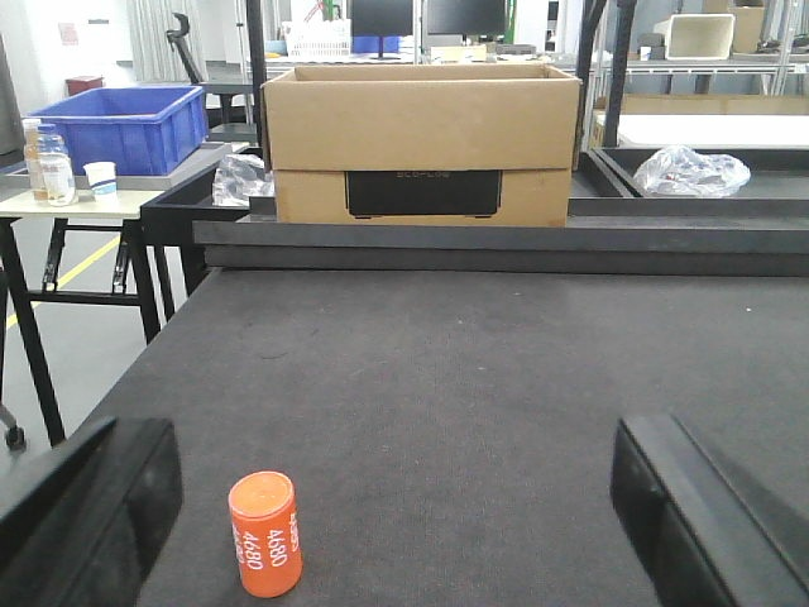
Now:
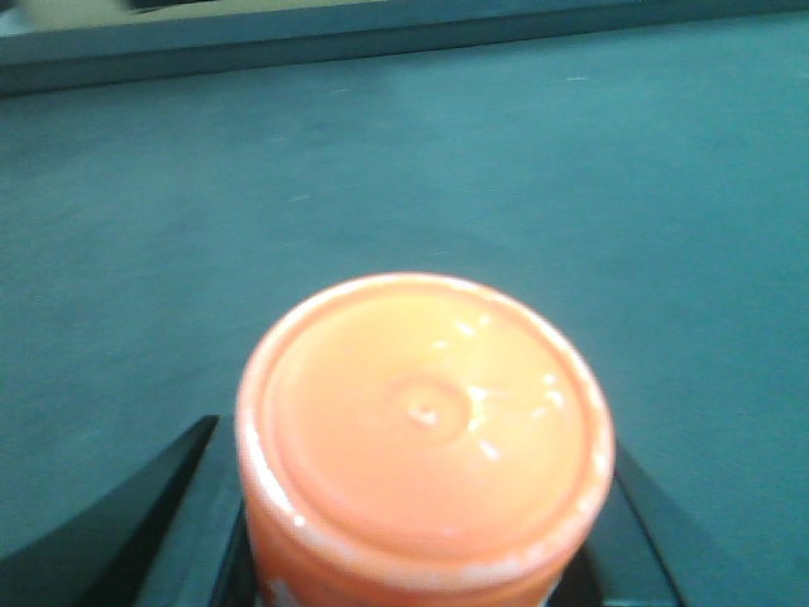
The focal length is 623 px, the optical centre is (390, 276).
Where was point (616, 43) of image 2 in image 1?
[715, 277]
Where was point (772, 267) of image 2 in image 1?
out of view
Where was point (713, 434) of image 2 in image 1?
out of view
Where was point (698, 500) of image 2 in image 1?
out of view
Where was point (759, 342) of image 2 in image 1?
out of view
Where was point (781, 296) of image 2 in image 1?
out of view
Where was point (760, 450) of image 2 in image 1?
out of view
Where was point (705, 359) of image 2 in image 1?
out of view
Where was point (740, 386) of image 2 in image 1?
out of view
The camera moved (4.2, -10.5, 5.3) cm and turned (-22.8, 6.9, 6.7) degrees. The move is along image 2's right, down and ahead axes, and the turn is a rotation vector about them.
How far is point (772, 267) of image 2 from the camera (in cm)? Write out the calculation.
In image 1: out of view, so can't triangulate
Depth ≈ 57.3 cm
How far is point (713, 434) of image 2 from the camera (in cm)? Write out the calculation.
In image 1: out of view, so can't triangulate
Depth ≈ 46.1 cm
